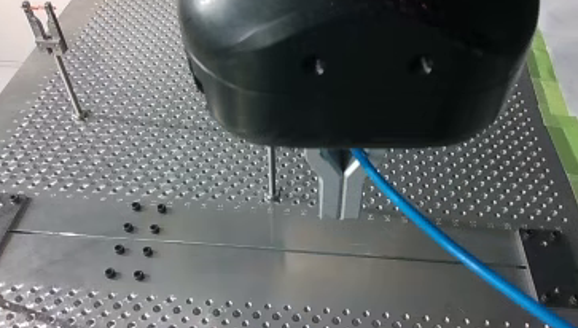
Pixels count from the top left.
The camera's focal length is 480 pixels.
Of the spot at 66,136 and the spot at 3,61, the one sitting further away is the spot at 3,61.
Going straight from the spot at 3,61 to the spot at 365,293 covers 186.6 cm.
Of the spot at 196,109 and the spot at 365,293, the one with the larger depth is the spot at 196,109.
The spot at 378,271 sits 51.9 cm from the camera.
